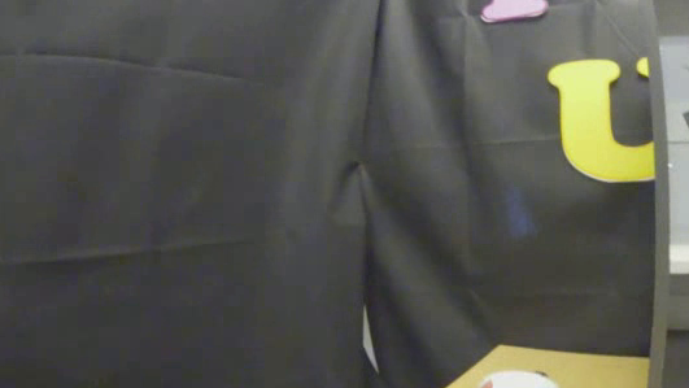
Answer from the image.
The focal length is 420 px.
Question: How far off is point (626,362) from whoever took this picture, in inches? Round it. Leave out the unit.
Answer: 26

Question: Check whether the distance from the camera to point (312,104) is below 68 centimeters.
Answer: no

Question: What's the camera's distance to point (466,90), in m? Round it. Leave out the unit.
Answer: 1.01

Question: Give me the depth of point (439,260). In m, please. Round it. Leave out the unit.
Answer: 1.04

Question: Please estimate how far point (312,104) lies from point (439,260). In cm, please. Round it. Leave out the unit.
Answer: 56

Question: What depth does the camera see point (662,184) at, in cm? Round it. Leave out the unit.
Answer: 30

